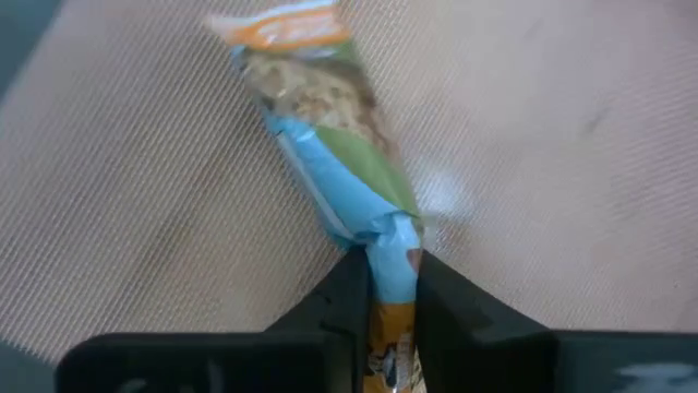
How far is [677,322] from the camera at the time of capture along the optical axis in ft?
0.452

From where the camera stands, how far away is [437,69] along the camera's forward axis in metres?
0.117

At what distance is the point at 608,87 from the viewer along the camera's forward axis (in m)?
0.128

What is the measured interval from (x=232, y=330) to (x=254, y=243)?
28 millimetres

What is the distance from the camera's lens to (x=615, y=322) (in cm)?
13.3

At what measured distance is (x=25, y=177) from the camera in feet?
0.329

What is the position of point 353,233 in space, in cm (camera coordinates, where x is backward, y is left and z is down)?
(-9.6, -0.1, 1.0)

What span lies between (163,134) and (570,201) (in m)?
0.139

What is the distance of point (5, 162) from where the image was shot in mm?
99

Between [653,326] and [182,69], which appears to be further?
[653,326]

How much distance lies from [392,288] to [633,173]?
4.29 inches

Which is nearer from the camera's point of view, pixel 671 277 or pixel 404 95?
pixel 404 95

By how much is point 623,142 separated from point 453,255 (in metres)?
0.078

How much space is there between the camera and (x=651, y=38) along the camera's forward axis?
0.131m

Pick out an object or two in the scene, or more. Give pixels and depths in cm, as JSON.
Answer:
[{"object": "granola bar", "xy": [327, 142], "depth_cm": 9.3}]

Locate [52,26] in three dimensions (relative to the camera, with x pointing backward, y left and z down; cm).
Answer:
(-9.9, 8.4, -4.8)

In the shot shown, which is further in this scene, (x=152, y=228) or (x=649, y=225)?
(x=649, y=225)

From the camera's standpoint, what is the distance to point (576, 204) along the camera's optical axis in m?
0.128
